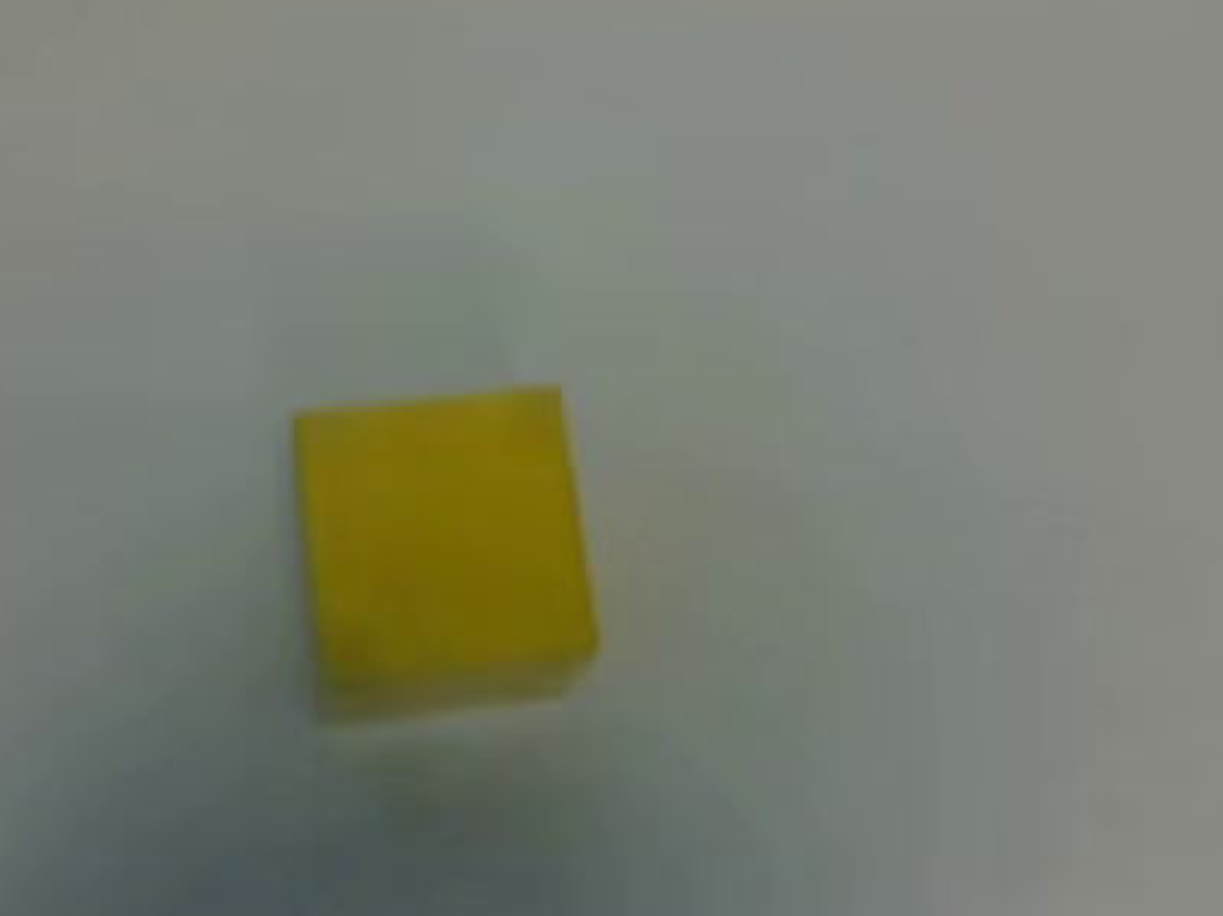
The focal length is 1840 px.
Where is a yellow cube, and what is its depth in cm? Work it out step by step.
Pixel: (441, 505)
Endpoints: (431, 402), (463, 700)
Span in pixels = sqrt((463 - 431)^2 + (700 - 402)^2) = 300 px
True span: about 4.7 cm
Depth = focal length * true span / span in pixels = 1840 * 4.7 / 300 = 28.8 cm
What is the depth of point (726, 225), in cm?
34.1
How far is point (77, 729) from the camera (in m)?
0.31
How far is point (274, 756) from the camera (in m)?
0.31
